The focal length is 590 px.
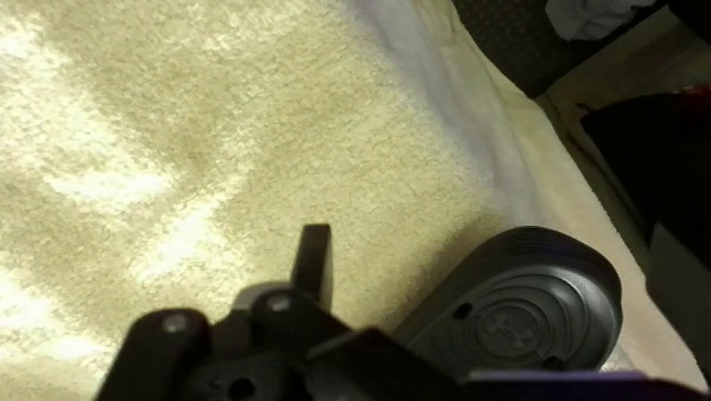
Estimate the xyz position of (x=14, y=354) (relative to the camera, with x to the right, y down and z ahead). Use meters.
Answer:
(-0.205, 0.092, 0.367)

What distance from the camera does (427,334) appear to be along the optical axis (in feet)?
0.976

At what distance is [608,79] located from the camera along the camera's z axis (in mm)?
967

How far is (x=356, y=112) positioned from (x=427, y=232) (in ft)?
0.235

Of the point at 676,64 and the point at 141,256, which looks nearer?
the point at 141,256

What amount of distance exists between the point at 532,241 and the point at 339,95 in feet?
0.376

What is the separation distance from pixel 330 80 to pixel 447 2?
0.427m

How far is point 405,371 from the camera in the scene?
90mm

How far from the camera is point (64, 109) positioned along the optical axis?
29.8 centimetres

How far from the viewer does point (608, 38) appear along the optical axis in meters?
1.326

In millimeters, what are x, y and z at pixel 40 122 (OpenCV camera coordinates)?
(-158, -39, 302)

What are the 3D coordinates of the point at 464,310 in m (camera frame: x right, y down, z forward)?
(0.055, 0.056, 0.295)

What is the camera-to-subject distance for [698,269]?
133 millimetres

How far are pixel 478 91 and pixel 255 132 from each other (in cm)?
23.2

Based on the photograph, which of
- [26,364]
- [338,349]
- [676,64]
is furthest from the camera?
[676,64]

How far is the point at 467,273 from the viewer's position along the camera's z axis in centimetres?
28.7

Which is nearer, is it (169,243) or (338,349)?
(338,349)

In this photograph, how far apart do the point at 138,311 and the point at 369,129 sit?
174 mm

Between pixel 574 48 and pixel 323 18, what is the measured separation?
123.7 cm

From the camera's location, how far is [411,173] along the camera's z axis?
0.288 m

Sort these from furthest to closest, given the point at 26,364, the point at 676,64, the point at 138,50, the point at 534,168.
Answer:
the point at 676,64 > the point at 534,168 > the point at 26,364 > the point at 138,50

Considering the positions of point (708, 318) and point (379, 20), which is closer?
point (708, 318)

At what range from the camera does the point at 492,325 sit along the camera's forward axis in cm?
29.6
